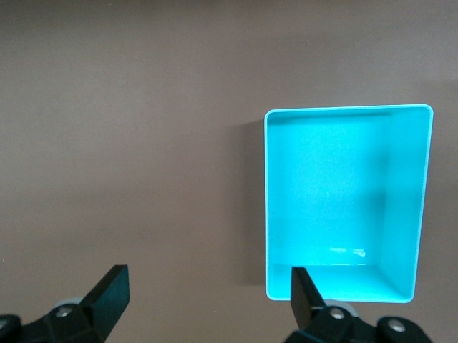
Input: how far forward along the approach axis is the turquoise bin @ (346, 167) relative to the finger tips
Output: 14in
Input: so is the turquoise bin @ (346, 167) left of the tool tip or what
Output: no
